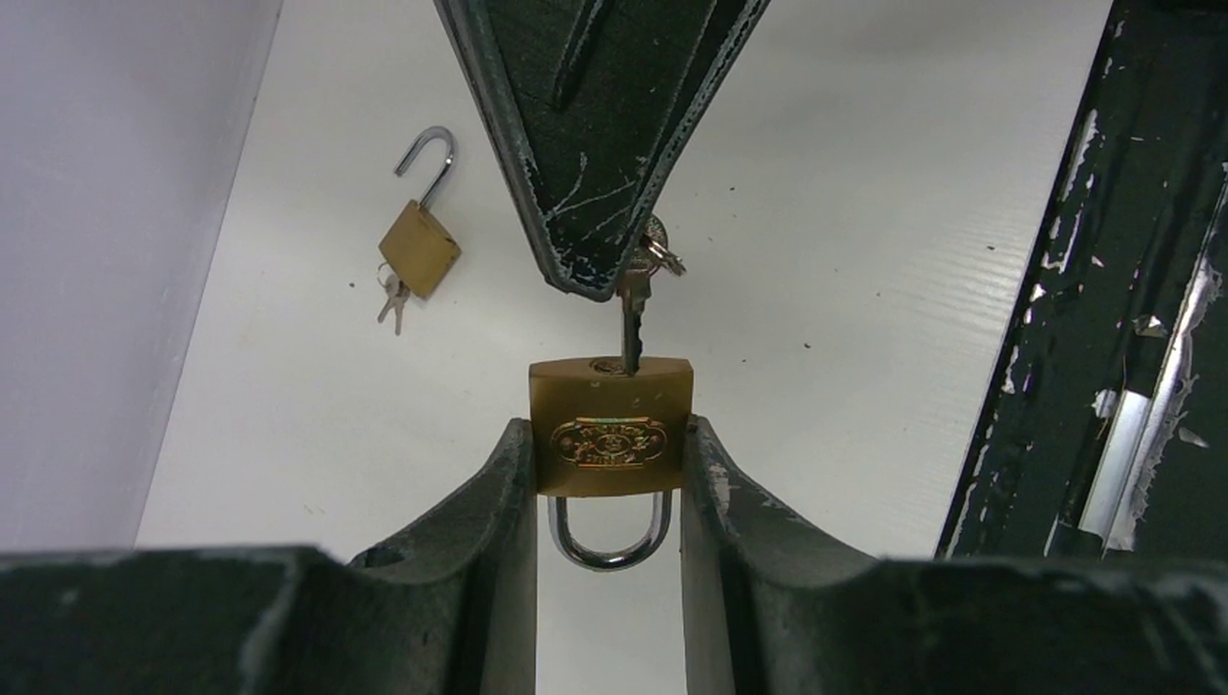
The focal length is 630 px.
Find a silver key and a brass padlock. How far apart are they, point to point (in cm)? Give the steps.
Silver key: at (398, 290), depth ≈ 51.0 cm
Brass padlock: at (607, 416), depth ≈ 13.8 cm
Offset across the image ≈ 19.1 cm
Depth offset = 51.0 − 13.8 = 37.2 cm
Distance = √(offset across the image² + depth offset²) = √(19.1² + 37.2²) = 41.8 cm
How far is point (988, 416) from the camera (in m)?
0.320
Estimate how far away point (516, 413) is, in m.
0.452
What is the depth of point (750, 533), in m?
0.083
